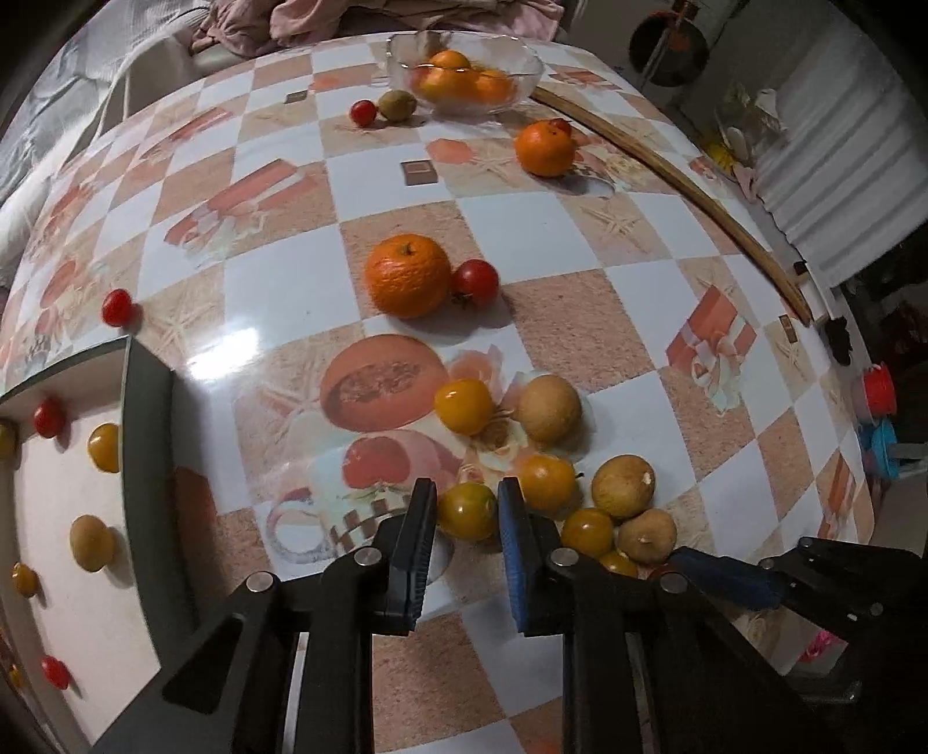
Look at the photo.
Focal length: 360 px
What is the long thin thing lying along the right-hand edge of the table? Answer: A wooden stick
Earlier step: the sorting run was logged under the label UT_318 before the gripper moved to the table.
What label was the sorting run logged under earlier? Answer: The sorting run was logged under UT_318.
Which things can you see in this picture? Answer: There are oranges, red and yellow cherry tomatoes, small round brown fruits, a glass bowl, a wooden stick, an open box and a black gripper on or over a checked tablecloth.
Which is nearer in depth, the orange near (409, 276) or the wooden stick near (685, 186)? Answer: The orange.
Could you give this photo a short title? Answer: Gripper sorting small fruit
